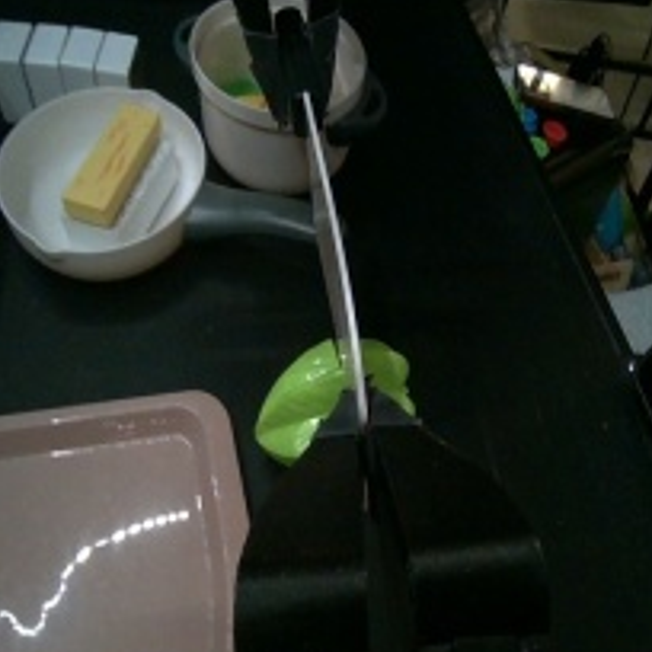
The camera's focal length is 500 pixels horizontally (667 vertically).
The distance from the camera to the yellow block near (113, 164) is 297 mm.
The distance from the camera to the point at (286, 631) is 73 mm.
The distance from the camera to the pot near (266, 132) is 310 mm.
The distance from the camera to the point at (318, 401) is 226 mm.
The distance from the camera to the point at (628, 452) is 274 mm.
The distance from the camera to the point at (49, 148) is 324 mm.
